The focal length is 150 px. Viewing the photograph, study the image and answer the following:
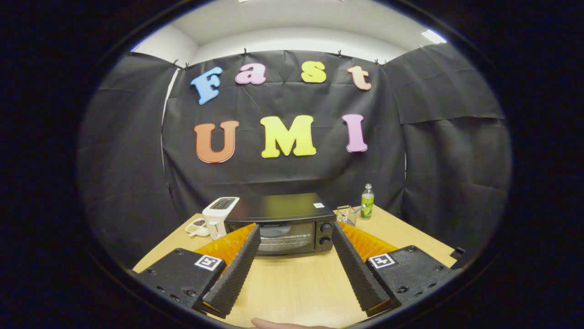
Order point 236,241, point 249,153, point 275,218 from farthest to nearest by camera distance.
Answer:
point 249,153
point 275,218
point 236,241

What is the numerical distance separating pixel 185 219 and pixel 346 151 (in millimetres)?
1274

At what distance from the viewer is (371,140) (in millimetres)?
947

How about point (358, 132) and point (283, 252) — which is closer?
point (283, 252)

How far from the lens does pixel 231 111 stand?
86.8 centimetres

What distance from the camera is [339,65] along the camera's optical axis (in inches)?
36.61

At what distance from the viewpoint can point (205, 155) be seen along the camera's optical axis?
32.23 inches

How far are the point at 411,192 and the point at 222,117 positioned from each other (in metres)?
1.520

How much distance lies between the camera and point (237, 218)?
0.387 meters

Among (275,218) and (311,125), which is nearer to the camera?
(275,218)

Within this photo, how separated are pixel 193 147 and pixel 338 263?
1.066 m

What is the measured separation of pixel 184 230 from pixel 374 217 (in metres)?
0.977

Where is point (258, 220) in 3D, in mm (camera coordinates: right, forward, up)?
(-107, 377, -173)

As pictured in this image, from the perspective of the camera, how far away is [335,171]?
933 mm

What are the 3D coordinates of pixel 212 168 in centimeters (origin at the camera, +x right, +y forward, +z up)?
(-53.4, 82.8, -1.3)

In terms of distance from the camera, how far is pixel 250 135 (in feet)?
2.936

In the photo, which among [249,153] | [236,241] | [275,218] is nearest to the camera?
[236,241]

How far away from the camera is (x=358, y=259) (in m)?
0.073

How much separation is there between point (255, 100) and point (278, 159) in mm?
508

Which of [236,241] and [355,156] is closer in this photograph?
[236,241]

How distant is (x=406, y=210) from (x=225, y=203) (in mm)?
1266

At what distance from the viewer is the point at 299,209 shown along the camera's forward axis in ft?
1.498

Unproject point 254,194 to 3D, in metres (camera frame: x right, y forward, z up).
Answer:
(-0.261, 0.879, -0.196)
